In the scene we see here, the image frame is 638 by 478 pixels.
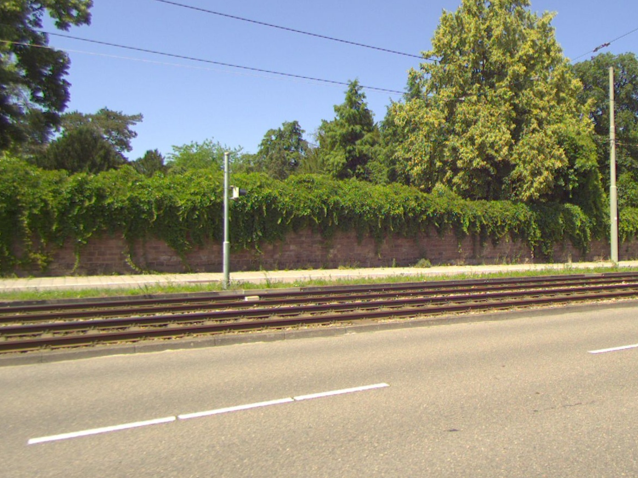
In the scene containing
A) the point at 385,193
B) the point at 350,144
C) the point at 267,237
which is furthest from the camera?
the point at 350,144

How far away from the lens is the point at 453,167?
28.9m

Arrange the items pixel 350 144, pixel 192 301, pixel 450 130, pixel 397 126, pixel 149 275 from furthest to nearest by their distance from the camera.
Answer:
1. pixel 350 144
2. pixel 397 126
3. pixel 450 130
4. pixel 149 275
5. pixel 192 301

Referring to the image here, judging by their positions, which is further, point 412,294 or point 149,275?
point 149,275

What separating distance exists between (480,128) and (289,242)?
1156 cm

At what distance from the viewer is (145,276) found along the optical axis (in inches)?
659

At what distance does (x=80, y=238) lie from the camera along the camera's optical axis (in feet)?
60.4

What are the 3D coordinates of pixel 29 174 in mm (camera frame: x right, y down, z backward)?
(-8623, -1875, -17752)

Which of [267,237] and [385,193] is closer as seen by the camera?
[267,237]

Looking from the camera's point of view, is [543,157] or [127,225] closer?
[127,225]

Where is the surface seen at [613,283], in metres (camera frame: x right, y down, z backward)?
(8.96, 1.33, -15.39)

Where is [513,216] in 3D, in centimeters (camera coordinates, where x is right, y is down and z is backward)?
(957, -108, -2554)

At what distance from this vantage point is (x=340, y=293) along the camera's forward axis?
1350 cm

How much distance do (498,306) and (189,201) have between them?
12187mm

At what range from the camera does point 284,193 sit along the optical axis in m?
20.7

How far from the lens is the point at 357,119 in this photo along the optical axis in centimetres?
4204

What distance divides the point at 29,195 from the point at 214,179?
5434 mm

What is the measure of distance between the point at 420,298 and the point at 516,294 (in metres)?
2.83

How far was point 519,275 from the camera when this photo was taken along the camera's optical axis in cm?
1798

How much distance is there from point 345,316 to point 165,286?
6167 millimetres

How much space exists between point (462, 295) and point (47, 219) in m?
12.9

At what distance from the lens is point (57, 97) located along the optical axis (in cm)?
2287

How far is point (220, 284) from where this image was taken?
585 inches
